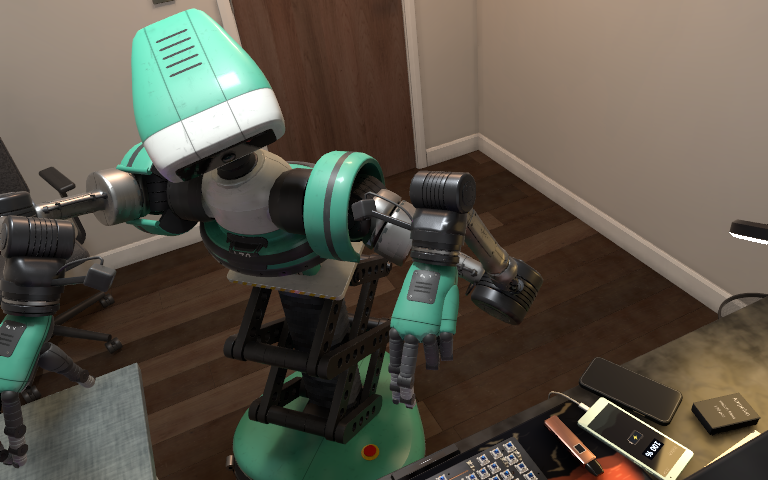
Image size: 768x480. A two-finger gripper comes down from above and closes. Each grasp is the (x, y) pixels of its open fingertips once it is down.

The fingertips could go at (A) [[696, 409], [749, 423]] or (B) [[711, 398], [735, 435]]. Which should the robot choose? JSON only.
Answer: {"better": "B", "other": "too_narrow"}

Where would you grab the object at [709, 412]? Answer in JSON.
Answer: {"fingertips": [[712, 395], [745, 436]]}

